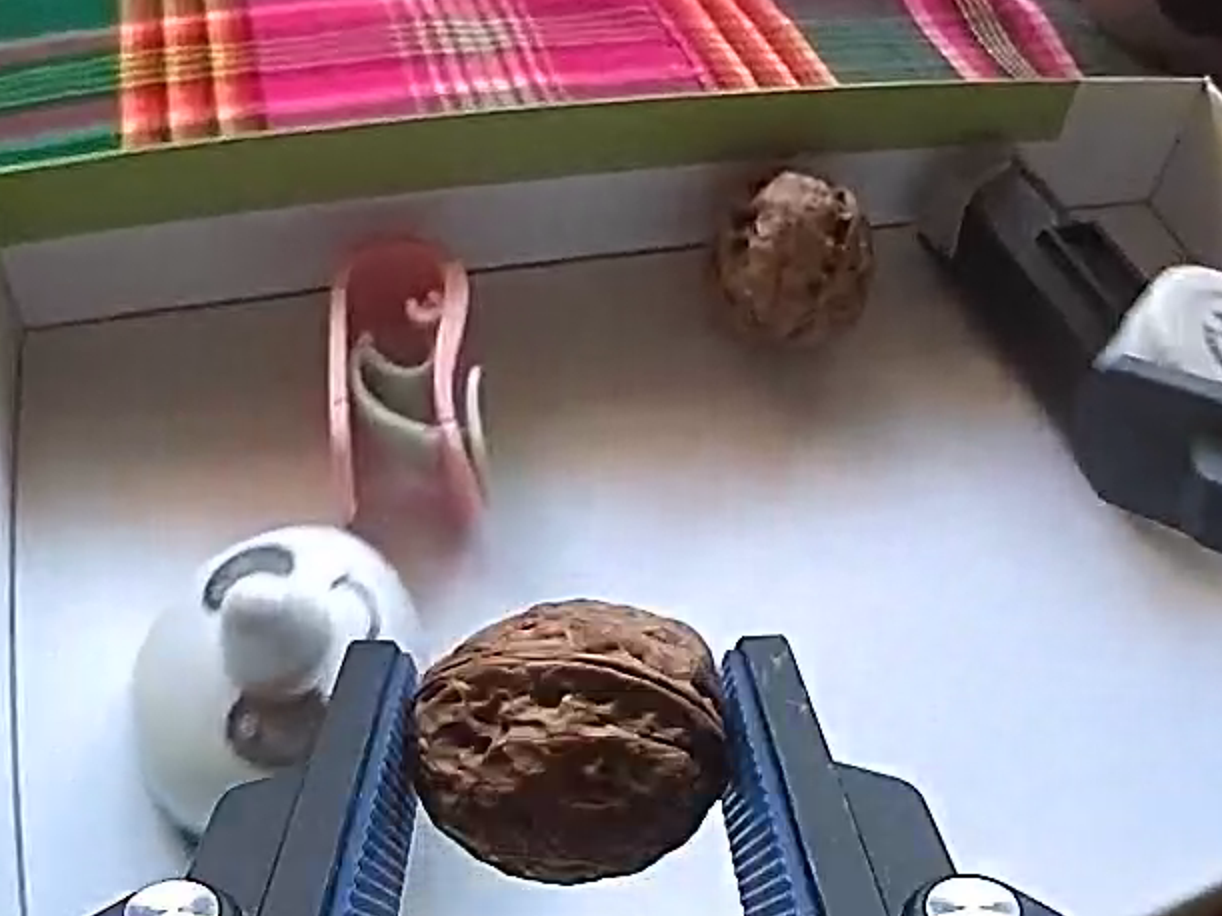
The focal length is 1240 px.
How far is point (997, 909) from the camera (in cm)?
7.6
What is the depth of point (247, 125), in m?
0.244
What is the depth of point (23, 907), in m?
0.134
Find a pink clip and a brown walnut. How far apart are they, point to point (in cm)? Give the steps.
Pink clip: at (407, 385), depth: about 18.4 cm
Brown walnut: at (569, 735), depth: about 10.2 cm
Difference in the image plane: about 3.7 cm
Depth difference = 18.4 - 10.2 = 8.2 cm
Total distance = sqrt(difference in the image plane^2 + depth difference^2) = sqrt(3.7^2 + 8.2^2) = 9.0 cm
